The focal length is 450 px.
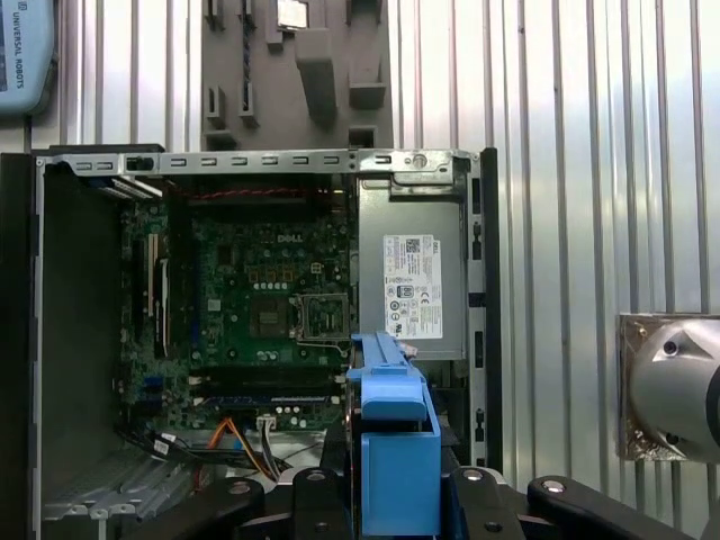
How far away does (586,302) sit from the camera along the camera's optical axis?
1.627 feet

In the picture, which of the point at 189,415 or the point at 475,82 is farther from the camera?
the point at 475,82

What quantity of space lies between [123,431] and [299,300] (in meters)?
0.210

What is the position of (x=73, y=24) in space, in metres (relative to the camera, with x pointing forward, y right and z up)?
(0.502, -0.322, 0.285)

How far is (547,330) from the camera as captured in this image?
1.623 feet

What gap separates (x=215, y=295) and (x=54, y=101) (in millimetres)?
291

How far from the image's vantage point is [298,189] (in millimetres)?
339

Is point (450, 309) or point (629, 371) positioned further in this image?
point (629, 371)

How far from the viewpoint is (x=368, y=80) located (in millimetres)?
492

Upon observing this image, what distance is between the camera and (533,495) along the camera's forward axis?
110 millimetres

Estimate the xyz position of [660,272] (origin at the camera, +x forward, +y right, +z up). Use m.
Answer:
(0.498, 0.342, 0.003)

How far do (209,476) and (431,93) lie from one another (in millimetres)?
467

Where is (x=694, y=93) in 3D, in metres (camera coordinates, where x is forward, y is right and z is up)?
(0.506, 0.387, 0.208)

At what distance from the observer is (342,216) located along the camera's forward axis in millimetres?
477

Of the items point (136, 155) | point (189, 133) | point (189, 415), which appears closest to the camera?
point (136, 155)

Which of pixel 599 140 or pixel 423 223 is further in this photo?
pixel 599 140

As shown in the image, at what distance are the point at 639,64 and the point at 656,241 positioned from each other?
20.4cm

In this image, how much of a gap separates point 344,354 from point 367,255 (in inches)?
6.65

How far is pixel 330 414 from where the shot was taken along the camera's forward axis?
18.47 inches

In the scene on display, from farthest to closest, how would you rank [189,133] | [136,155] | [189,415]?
[189,133] → [189,415] → [136,155]

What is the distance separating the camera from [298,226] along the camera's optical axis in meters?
0.475

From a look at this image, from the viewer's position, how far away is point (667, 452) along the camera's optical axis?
0.482 meters

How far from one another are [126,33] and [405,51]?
1.044 ft
